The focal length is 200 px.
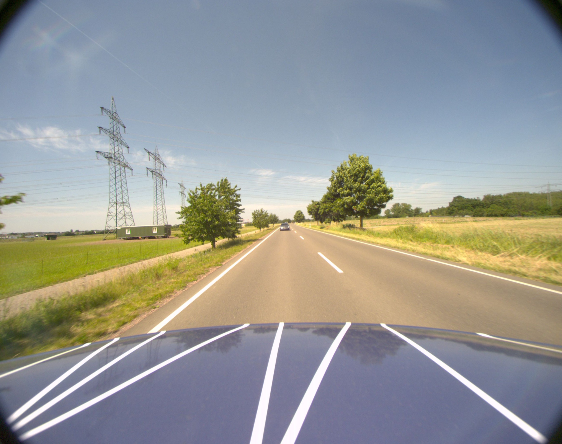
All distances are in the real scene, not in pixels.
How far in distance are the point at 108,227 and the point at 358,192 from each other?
67.4 meters

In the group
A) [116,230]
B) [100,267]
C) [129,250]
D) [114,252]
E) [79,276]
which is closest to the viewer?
[79,276]

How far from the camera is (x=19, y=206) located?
128 inches

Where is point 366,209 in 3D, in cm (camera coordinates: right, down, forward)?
(911, -160, 2134)

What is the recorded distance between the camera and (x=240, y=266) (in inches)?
302

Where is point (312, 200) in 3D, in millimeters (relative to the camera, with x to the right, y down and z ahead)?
(6044, -4796, 39702)

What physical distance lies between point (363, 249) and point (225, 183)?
11.4m

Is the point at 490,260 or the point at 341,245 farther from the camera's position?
the point at 341,245

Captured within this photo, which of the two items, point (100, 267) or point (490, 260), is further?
point (100, 267)

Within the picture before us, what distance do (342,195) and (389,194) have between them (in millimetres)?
5747

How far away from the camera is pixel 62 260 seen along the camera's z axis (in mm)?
18312

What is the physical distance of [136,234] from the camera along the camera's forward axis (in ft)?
163

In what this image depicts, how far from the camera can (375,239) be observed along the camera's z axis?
16388 millimetres

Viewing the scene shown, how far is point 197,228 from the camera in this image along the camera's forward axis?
14.4 m

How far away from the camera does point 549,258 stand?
6.00 m

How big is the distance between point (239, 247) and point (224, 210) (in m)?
4.11

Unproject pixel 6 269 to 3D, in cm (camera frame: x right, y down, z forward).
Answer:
(-2085, 341, 1491)

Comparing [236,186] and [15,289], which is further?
[236,186]

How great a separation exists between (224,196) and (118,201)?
60599mm

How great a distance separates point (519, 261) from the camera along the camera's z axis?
20.9ft

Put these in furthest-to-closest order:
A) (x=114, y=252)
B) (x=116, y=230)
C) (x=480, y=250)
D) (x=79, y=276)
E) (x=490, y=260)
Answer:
(x=116, y=230)
(x=114, y=252)
(x=79, y=276)
(x=480, y=250)
(x=490, y=260)

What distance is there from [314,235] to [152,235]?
1792 inches

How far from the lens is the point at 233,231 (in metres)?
15.4
